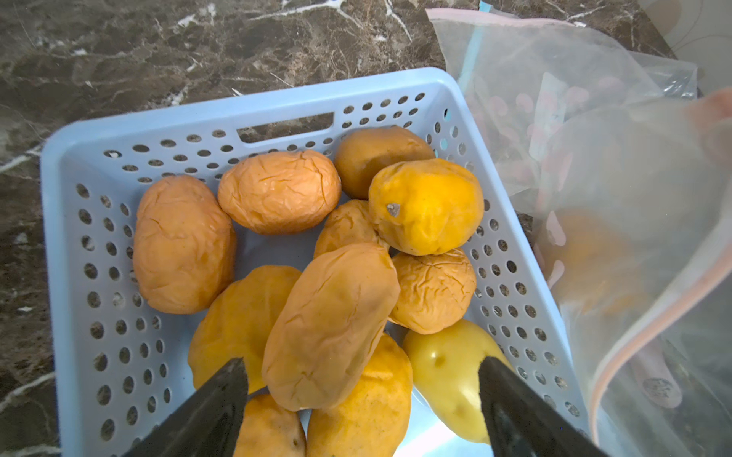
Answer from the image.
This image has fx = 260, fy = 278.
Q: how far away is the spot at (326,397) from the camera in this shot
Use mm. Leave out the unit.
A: 118
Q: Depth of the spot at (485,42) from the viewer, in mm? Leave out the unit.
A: 325
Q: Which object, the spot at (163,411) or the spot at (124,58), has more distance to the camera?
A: spot at (124,58)
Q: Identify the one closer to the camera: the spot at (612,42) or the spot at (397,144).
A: spot at (397,144)
